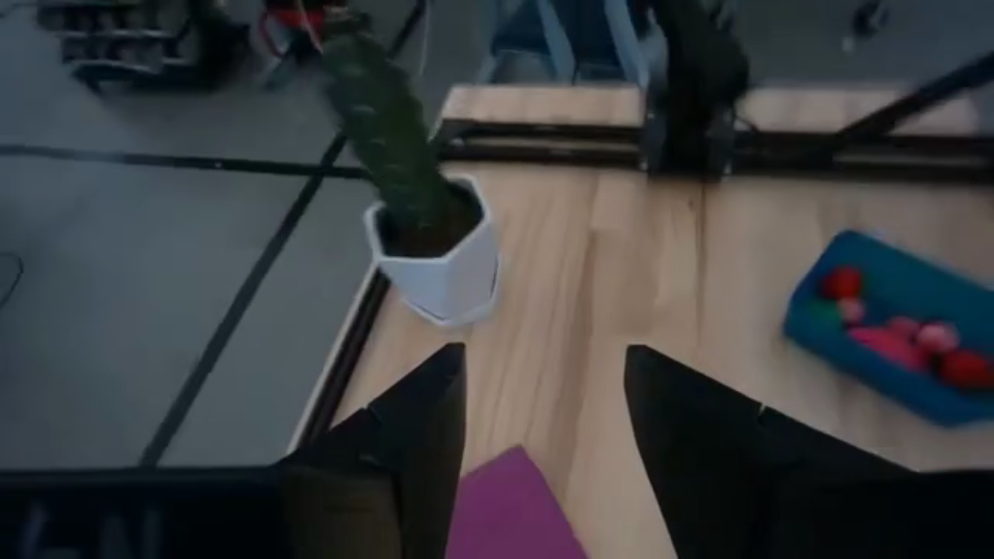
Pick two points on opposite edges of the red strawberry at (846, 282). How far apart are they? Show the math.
True size ≈ 4.3 cm
Edges: (820, 282), (861, 282)
Apparent size = 861 - 820 = 41 px
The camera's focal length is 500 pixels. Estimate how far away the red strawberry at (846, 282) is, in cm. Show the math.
Distance = focal length · true size / apparent size = 500 · 4.3 / 41 = 52.4 cm
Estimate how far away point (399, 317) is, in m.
0.647
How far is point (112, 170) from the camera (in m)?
2.423
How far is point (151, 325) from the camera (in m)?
1.814
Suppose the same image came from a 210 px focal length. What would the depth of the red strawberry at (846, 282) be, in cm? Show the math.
Distance = focal length · true size / apparent size = 210 · 4.3 / 41 = 22.0 cm
